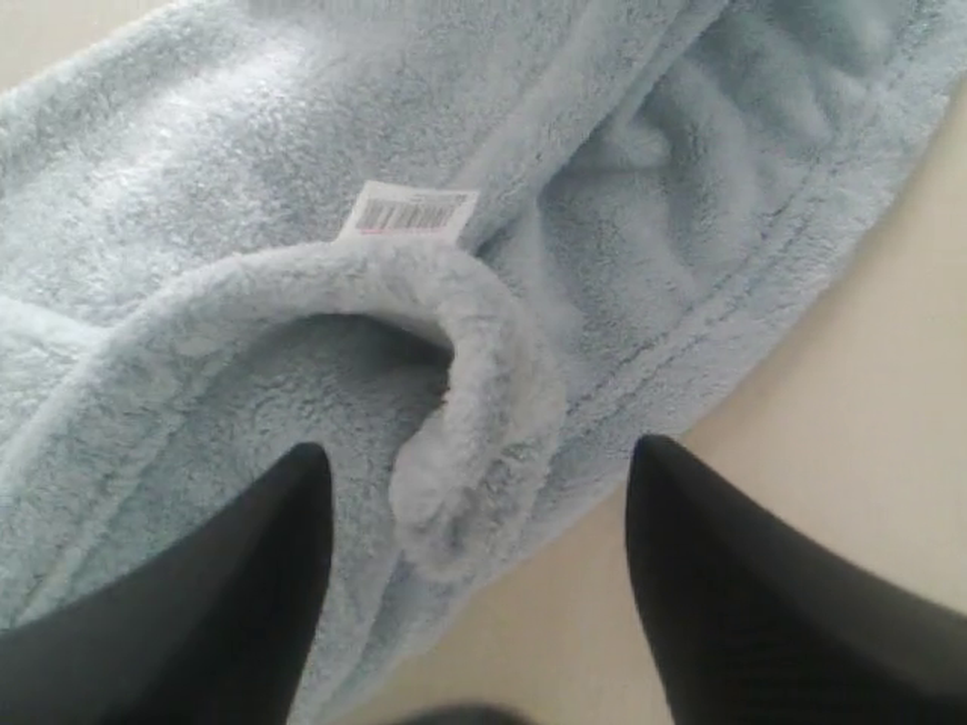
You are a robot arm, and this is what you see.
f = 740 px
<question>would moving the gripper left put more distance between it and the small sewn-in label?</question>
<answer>No.</answer>
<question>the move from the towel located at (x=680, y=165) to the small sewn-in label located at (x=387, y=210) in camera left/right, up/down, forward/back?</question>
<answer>83 mm to the left / 17 mm down / 25 mm back.</answer>
